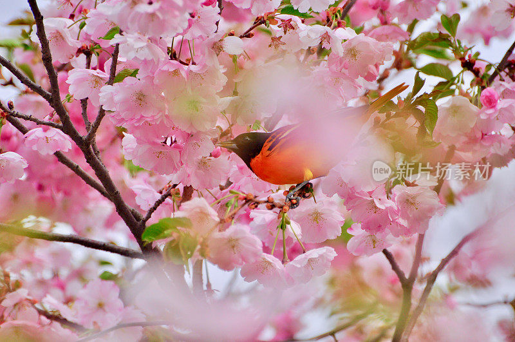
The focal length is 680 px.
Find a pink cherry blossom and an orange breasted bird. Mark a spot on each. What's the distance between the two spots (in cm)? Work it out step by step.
Pink cherry blossom: pixel (132, 100), depth ≈ 60.0 cm
Orange breasted bird: pixel (303, 145), depth ≈ 62.3 cm
Gap in the image plane ≈ 15.6 cm
Depth gap = 62.3 - 60.0 = 2.3 cm
Straight-line distance = √(gap in the image plane² + depth gap²) = √(15.6² + 2.3²) = 15.8 cm
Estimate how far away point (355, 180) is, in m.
0.61
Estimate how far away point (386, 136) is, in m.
0.63
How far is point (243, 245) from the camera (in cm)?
58.5
